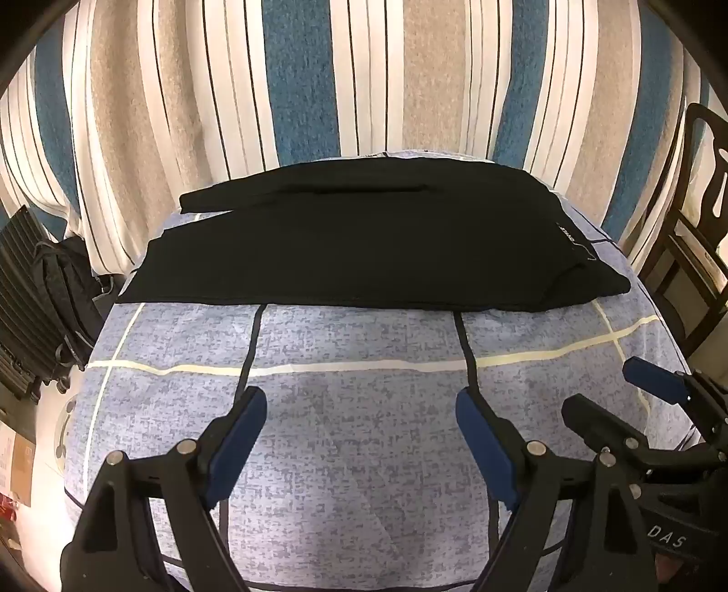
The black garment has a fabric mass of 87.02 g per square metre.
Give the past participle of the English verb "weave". The past participle of "weave" is "woven".
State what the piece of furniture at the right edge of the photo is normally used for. It is normally used for sitting on.
I'd like the distance from the camera to the point at [460, 256]. 23.9 centimetres
Please tell me the depth of the point at [150, 274] as seen from the camera. 25.7 centimetres
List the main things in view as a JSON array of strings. ["black garment", "blue-grey patterned cloth", "striped curtain", "wooden chair", "black backpack", "black gripper with blue pads"]
For this image, is the camera closer to the point at [159, 446] or not, when compared with the point at [384, 157]? Answer yes or no. yes
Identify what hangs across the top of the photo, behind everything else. It is a striped curtain in blue, beige and white.
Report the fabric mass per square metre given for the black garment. The black garment's fabric mass is 87.02 g per square metre.
Depth of the point near [364, 410] from the viewer? 17.2 centimetres
